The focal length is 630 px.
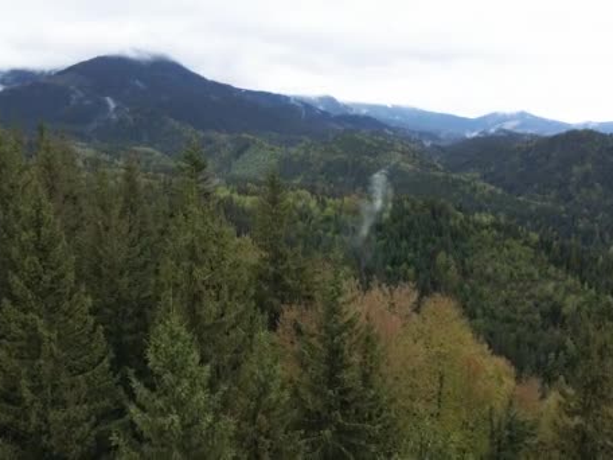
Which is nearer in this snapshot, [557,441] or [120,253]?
[120,253]

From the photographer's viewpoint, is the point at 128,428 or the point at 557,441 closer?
the point at 128,428

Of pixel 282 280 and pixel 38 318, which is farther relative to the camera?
pixel 282 280

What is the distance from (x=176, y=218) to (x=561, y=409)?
30026mm

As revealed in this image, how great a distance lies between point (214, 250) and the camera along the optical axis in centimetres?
2595

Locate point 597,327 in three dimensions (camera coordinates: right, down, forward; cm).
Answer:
(1942, 652, 4278)

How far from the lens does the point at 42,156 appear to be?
5374cm

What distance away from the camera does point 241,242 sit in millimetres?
42628

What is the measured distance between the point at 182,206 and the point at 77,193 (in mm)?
27204

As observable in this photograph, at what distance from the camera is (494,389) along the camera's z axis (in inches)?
2245

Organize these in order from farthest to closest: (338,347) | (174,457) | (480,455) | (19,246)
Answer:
(480,455), (338,347), (19,246), (174,457)

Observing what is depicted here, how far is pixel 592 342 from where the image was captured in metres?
41.4

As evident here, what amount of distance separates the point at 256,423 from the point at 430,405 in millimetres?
27860

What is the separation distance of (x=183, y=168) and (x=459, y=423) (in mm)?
30425

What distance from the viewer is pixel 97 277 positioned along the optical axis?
115ft

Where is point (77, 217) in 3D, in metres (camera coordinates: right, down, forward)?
(-18.51, -1.03, 49.87)

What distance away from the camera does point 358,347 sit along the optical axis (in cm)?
3145

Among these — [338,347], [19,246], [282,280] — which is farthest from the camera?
[282,280]

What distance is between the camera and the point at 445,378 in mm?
53430

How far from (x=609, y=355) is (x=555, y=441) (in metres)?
7.61

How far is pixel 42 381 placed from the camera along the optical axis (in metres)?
23.3

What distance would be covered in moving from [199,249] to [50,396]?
8022mm

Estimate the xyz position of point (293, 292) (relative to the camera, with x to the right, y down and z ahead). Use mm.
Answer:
(-898, 4331, 43408)
